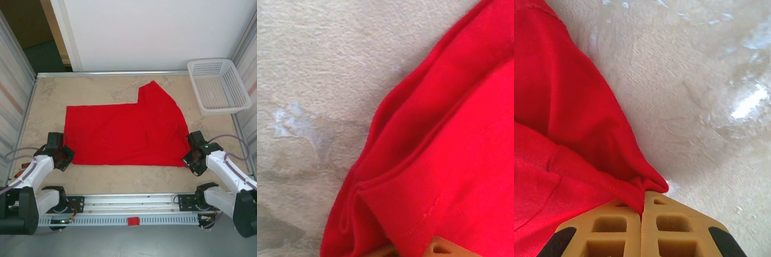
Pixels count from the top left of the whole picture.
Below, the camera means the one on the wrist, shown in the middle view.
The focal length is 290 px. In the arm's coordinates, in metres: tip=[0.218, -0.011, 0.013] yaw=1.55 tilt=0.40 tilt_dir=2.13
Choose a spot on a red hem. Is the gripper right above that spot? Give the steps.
Red hem: pixel (401, 221)
Where the gripper would land: (415, 250)
Offset right in the image ≈ -0.009 m
Offset up in the image ≈ 0.018 m
Image right, in the arm's axes = (cos(yaw), sin(yaw)) = (cos(1.55), sin(1.55)) = (0.021, 1.000)
Image up, in the arm's axes = (-sin(yaw), cos(yaw)) = (-1.000, 0.021)
Move = offset right * image right + offset up * image up = -0.009 * (0.021, 1.000) + 0.018 * (-1.000, 0.021) = (-0.018, -0.009) m
New position = tip + move = (0.218, -0.011) + (-0.018, -0.009) = (0.200, -0.020) m
Length of the move = sqrt((-0.018)^2 + (-0.009)^2) = 0.02012 m
Lined up (within 0.02 m)? 0.02012 >= 0.02, so no
